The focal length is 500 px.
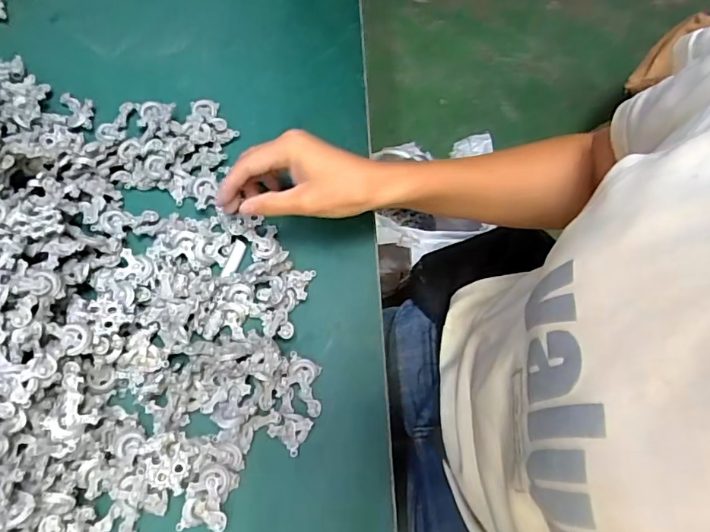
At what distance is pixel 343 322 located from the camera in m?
0.426

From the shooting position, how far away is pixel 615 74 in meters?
1.348

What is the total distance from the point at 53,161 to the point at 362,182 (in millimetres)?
278

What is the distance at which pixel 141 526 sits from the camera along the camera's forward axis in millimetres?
371

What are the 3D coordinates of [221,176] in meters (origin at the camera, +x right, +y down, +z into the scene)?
(-0.118, -0.079, 0.445)

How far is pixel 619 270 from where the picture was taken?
24.2 centimetres

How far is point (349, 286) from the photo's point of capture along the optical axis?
0.434 m

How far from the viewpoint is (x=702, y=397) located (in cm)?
20.3

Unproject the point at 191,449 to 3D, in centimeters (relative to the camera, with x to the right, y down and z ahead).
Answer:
(-12.2, 13.7, 37.6)

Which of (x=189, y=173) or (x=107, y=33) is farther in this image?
(x=107, y=33)

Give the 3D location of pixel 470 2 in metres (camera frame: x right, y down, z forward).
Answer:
(0.334, -0.763, 1.461)

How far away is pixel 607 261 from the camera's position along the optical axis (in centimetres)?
24.8

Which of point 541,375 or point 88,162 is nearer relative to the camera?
point 541,375

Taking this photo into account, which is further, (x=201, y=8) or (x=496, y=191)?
(x=201, y=8)

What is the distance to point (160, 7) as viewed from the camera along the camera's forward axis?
1.687 feet

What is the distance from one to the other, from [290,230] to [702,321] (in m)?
0.309

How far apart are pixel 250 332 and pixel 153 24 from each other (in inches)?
13.30

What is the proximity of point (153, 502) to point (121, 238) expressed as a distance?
210 millimetres

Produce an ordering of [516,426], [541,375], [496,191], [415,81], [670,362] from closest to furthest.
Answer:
[670,362] < [541,375] < [516,426] < [496,191] < [415,81]

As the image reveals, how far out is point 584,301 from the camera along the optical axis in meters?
0.250

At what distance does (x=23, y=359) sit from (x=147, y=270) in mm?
108

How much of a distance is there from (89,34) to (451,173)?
1.303 feet

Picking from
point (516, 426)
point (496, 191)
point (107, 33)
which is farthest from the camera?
point (107, 33)
